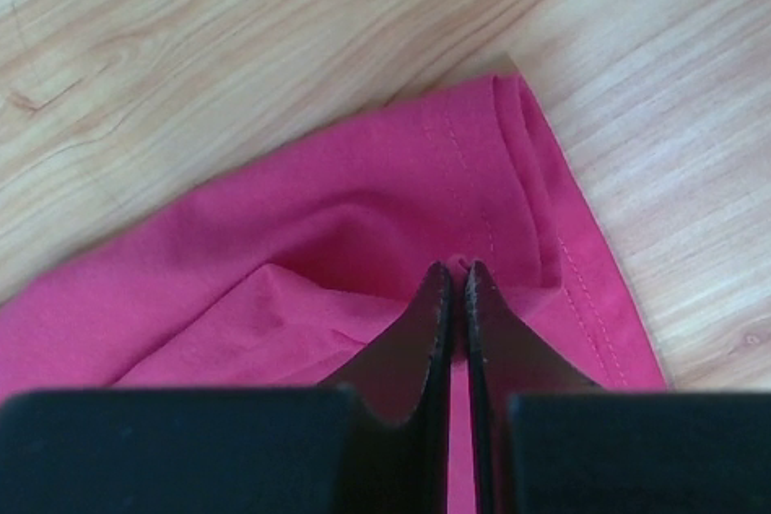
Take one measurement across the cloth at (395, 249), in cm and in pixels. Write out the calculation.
Real span: about 18.8 cm
Edges: (26, 288), (599, 229)
Apparent span = sqrt((599 - 26)^2 + (288 - 229)^2) = 576 px
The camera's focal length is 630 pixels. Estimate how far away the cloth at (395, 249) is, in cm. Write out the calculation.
Depth = focal length * real span / apparent span = 630 * 18.8 / 576 = 20.6 cm
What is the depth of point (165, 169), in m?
0.20
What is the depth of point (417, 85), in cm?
18.3
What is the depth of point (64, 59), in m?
0.19
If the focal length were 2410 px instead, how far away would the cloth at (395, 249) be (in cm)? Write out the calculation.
Depth = focal length * real span / apparent span = 2410 * 18.8 / 576 = 78.7 cm
